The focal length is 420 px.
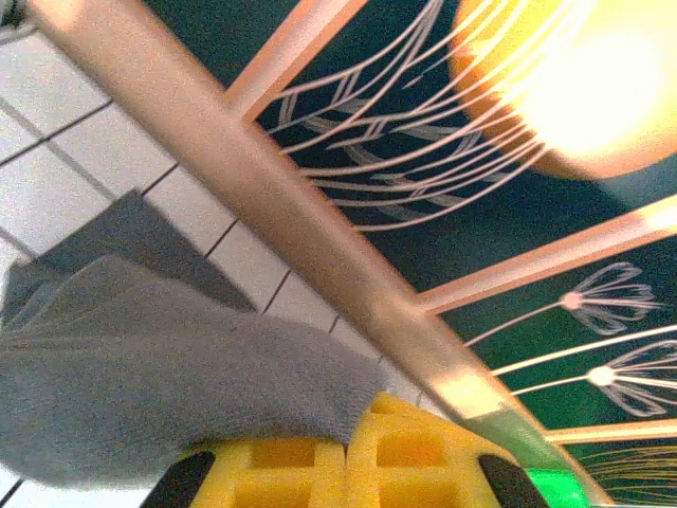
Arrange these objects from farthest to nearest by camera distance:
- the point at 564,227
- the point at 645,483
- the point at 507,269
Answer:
the point at 645,483 > the point at 507,269 > the point at 564,227

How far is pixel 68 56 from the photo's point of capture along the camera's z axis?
0.471m

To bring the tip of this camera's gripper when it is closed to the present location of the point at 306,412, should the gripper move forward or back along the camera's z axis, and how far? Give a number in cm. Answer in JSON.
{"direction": "back", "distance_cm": 2.2}

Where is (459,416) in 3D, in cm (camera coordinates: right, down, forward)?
(21.6, 28.0, 73.0)

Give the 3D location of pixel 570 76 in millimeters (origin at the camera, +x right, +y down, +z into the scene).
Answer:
(195, -150, 345)

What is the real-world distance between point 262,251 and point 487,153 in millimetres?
304

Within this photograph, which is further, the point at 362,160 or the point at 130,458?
the point at 362,160

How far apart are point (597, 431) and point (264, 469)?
0.751 metres

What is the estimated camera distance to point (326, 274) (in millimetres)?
599

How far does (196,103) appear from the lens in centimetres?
47.9

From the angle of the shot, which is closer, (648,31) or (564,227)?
(648,31)

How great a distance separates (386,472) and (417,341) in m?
0.595

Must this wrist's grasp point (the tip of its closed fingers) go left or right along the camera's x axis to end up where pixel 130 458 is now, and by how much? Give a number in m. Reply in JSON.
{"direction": "left", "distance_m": 0.039}

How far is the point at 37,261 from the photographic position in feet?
1.236

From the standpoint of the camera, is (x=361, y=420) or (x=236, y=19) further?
(x=236, y=19)

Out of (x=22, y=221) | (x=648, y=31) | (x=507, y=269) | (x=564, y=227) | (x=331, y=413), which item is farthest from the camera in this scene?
(x=507, y=269)

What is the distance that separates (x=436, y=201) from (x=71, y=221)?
14.89 inches

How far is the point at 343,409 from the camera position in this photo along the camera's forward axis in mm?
74

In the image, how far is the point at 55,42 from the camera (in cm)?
46.6

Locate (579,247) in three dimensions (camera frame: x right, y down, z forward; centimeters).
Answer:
(26.0, -1.0, 44.5)

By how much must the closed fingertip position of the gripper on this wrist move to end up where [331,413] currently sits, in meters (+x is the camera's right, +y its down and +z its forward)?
(-0.002, -0.007, -0.021)

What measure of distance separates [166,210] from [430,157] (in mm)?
303

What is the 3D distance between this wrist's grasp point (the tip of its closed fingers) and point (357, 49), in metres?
0.371

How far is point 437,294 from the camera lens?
55.9 cm

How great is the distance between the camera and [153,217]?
0.471 m

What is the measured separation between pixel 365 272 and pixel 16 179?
15.68 inches

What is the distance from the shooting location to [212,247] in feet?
1.671
